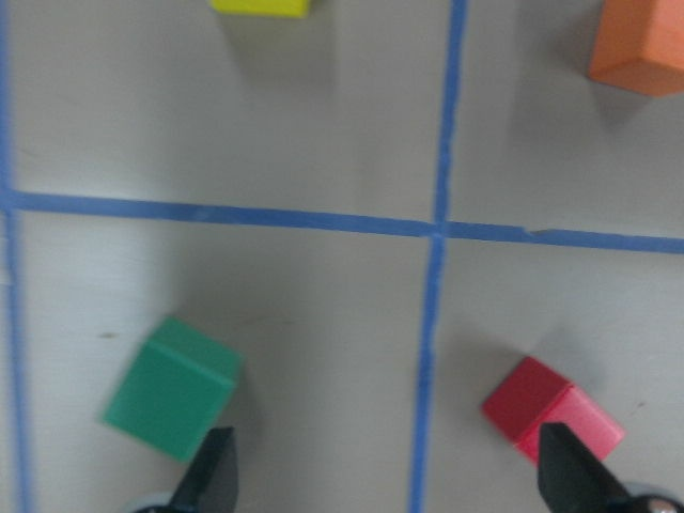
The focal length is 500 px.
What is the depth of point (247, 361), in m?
0.300
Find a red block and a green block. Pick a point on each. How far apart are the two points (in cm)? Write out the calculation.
Red block: pixel (535, 395), depth: about 28.9 cm
Green block: pixel (179, 382), depth: about 24.6 cm
Offset across the image: about 19.5 cm
Depth offset = 28.9 - 24.6 = 4.3 cm
Straight-line distance = sqrt(offset across the image^2 + depth offset^2) = sqrt(19.5^2 + 4.3^2) = 20.0 cm
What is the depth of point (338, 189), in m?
0.291
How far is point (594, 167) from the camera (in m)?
0.308
